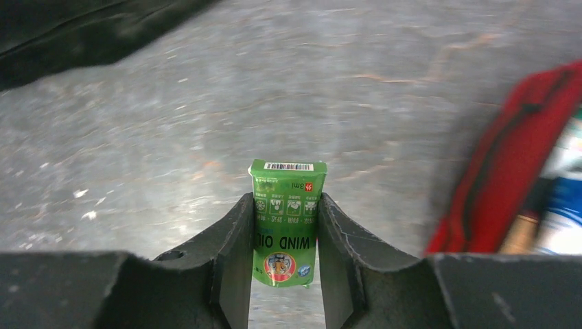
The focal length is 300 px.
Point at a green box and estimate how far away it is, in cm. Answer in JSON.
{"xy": [287, 181], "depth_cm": 12.7}
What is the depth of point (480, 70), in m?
0.292
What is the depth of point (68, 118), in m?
0.297
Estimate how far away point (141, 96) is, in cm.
29.6
